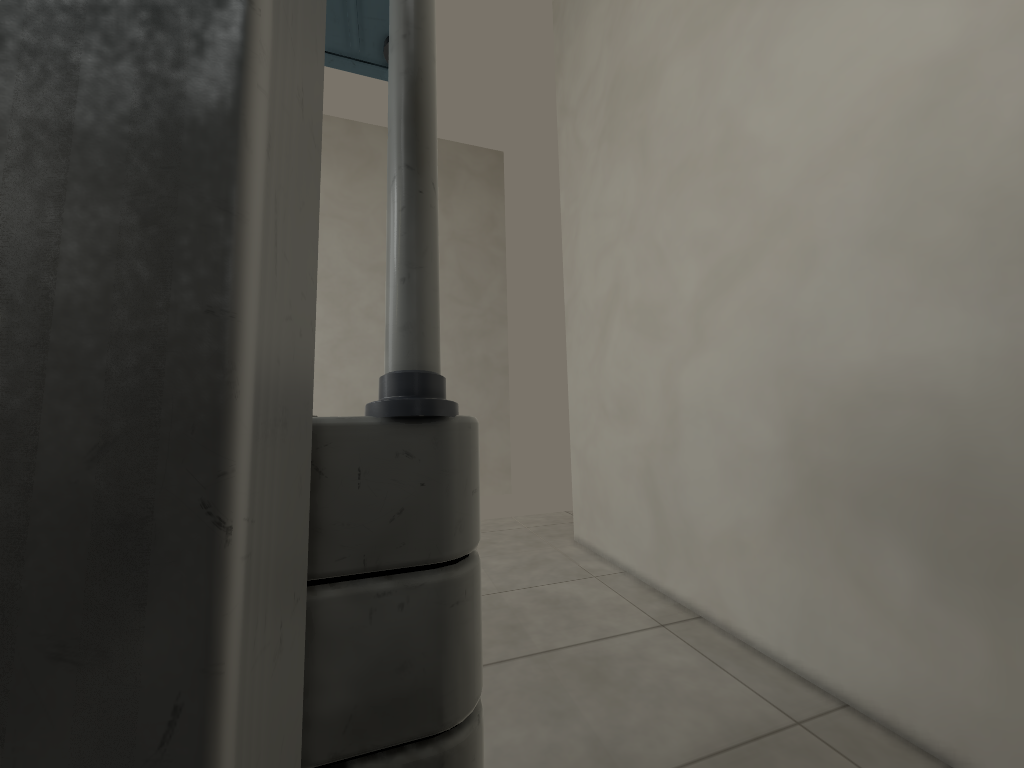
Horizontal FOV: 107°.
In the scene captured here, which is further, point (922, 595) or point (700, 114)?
point (700, 114)

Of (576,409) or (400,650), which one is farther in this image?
(576,409)

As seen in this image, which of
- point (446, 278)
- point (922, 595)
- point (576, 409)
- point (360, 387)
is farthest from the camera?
point (446, 278)

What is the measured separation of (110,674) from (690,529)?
4.620 feet

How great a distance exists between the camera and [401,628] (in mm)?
184

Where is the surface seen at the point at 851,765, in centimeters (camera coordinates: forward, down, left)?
(66.9, 67.5, -60.1)

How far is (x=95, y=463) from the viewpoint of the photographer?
0.235ft

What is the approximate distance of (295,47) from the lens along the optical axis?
0.118 metres

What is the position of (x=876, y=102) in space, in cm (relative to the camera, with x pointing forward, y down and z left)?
(77.5, -57.7, -74.7)

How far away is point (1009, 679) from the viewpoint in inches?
23.69

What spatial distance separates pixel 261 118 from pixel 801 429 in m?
1.128

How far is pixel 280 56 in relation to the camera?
4.02 inches

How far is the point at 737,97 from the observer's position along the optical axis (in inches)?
42.84

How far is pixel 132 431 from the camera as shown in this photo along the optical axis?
0.242ft

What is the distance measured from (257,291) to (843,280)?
1.099 metres

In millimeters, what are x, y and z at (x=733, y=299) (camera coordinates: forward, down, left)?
(1093, -244, -640)

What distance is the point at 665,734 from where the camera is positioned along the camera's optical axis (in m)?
0.745

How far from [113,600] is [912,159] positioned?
1159mm

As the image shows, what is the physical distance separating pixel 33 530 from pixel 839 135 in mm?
1260

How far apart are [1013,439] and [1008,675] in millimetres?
376

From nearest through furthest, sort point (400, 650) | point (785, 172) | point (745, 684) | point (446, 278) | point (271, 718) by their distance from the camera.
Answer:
point (271, 718), point (400, 650), point (745, 684), point (785, 172), point (446, 278)

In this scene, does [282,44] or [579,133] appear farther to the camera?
[579,133]

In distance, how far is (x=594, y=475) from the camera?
1821 mm
